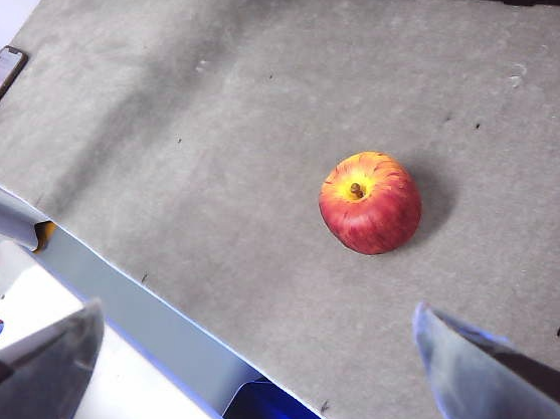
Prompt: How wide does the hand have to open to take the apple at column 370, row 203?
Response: 7.5 centimetres

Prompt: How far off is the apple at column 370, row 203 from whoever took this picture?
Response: 30.9 centimetres

